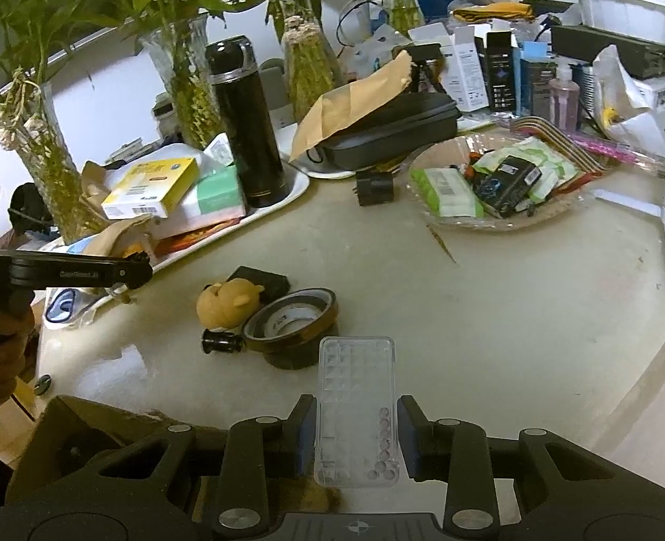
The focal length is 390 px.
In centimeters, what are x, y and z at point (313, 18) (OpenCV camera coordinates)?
(-3.2, -36.3, 48.8)

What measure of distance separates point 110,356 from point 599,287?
519mm

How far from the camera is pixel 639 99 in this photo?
1.300 ft

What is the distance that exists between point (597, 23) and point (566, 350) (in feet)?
2.219

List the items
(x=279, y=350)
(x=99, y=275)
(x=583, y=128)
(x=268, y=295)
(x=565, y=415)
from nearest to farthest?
(x=565, y=415)
(x=99, y=275)
(x=279, y=350)
(x=268, y=295)
(x=583, y=128)

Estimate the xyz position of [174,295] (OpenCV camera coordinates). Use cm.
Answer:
(-18.9, 2.7, 44.6)

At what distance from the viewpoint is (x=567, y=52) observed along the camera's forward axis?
1.865 feet

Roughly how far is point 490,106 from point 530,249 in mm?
408

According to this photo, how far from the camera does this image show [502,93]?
2.089ft

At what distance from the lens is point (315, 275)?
420mm

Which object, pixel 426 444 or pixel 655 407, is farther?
pixel 655 407

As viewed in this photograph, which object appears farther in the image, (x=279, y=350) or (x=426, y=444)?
(x=279, y=350)

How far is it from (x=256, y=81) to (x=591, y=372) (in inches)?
19.02

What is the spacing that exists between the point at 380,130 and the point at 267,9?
38.6 centimetres

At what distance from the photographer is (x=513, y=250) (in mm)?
385

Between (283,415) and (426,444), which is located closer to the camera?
(426,444)

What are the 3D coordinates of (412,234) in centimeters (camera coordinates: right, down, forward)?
(9.0, -4.2, 44.2)

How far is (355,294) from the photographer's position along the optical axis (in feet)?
1.258

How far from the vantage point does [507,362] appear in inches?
11.29

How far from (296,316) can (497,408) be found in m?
0.188

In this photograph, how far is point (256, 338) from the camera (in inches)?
12.69

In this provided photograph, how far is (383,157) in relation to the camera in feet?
1.749

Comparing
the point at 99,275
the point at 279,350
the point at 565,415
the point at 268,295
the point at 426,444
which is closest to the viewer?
the point at 426,444
